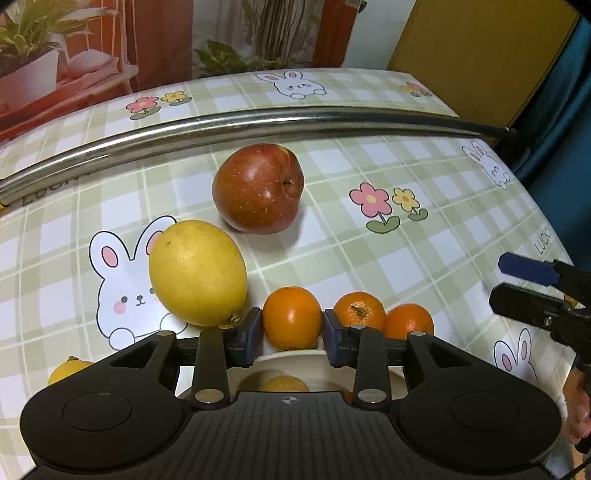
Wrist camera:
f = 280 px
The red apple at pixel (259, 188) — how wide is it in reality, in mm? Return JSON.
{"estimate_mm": 60}
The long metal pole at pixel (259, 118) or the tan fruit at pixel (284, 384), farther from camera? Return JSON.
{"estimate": "long metal pole"}
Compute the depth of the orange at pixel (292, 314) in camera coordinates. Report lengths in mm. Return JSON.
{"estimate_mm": 135}
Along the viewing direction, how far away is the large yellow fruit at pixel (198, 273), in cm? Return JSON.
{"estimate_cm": 12}
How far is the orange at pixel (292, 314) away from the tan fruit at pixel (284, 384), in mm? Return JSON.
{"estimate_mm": 36}
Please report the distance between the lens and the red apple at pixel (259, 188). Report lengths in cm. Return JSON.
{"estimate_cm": 16}
